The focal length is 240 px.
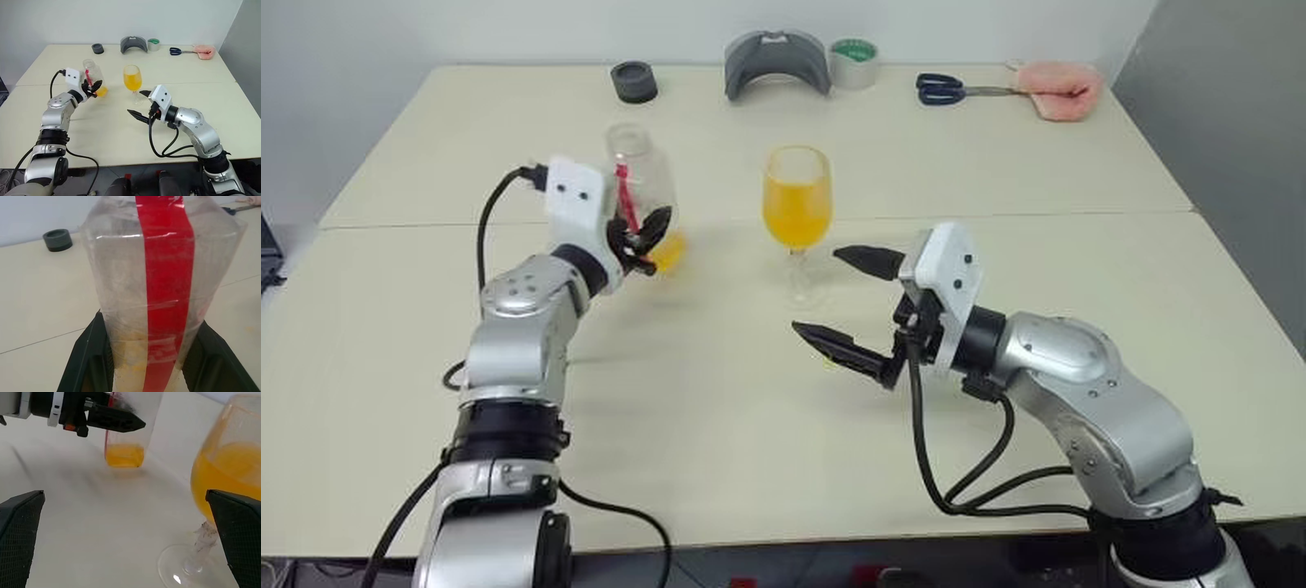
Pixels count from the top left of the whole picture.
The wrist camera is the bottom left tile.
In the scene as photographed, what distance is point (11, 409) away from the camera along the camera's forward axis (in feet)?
0.812

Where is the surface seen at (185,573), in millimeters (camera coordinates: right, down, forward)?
(54, 83, 255)

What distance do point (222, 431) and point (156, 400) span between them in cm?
15.6

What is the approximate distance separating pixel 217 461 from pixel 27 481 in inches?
9.81

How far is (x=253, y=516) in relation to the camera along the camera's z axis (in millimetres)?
78

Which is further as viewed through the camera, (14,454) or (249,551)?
(14,454)

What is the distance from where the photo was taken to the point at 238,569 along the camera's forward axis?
0.088 m

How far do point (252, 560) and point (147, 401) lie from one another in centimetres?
24.6

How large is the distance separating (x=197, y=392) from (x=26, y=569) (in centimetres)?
78.9

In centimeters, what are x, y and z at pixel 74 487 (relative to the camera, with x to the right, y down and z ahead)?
(-7.6, -0.3, 32.5)

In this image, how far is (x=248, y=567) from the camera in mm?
82

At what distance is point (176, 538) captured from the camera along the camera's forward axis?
0.288 meters

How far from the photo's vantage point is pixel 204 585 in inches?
9.81

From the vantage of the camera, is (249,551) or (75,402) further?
(75,402)

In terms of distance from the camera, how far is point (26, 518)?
8.0 centimetres

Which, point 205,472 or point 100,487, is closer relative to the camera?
point 205,472

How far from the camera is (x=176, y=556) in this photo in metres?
0.269

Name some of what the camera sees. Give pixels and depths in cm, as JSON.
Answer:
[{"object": "little orange drink", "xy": [123, 456], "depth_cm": 34.2}]
